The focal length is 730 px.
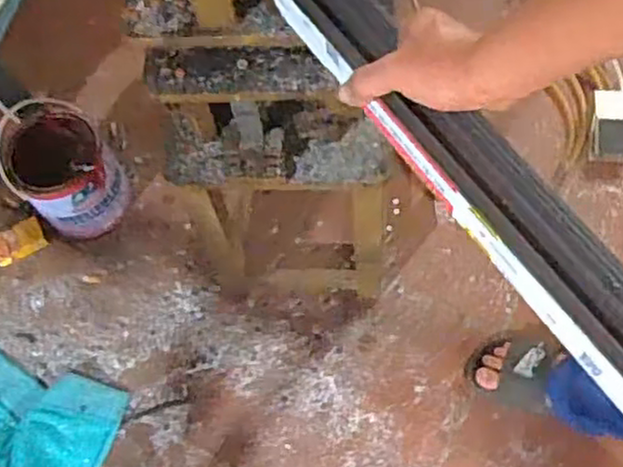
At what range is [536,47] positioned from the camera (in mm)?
432

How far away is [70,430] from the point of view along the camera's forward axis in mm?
1203

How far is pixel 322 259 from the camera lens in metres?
1.284

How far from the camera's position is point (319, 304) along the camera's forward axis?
126.8 cm

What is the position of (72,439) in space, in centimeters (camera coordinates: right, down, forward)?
(-39.0, 33.7, 119.5)

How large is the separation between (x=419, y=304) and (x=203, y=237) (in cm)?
40.4

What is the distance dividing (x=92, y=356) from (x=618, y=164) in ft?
3.254

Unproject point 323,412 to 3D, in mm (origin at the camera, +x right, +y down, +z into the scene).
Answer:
(20, 293, 1192)

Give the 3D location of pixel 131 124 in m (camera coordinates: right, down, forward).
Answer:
(-0.356, -0.215, 1.440)

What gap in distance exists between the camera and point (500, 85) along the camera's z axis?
18.85 inches

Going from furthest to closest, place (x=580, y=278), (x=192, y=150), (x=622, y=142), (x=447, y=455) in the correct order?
(x=622, y=142) → (x=447, y=455) → (x=192, y=150) → (x=580, y=278)

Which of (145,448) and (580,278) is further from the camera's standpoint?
(145,448)

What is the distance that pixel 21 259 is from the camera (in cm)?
133.1

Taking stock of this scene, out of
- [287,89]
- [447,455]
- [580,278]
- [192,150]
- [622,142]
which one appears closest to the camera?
[580,278]

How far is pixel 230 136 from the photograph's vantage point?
0.879m

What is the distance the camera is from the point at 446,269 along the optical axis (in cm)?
125.9

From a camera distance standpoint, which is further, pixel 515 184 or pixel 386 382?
pixel 386 382

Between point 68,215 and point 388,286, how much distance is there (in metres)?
0.567

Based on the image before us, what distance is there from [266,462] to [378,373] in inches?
9.06

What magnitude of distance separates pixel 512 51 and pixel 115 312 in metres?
0.987

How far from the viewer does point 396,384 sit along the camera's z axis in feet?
3.922

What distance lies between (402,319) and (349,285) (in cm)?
10.9

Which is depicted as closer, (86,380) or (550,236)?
(550,236)
